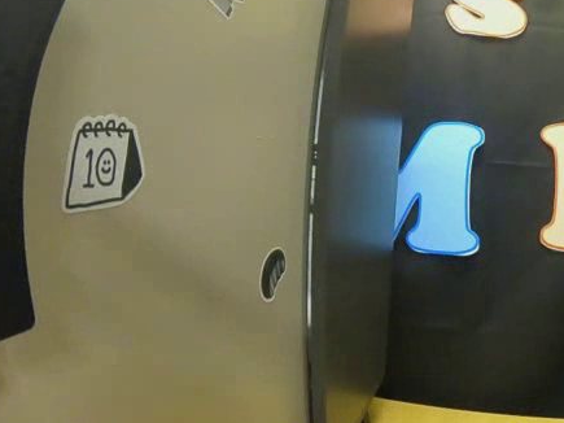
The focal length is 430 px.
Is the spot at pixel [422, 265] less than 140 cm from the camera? yes
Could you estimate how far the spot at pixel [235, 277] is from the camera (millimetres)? 275 mm
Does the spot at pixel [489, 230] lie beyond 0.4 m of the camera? yes
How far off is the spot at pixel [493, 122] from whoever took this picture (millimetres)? 737 mm
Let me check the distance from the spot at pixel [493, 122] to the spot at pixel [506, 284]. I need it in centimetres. 37.9 cm
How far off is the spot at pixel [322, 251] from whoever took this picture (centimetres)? 36.0 cm
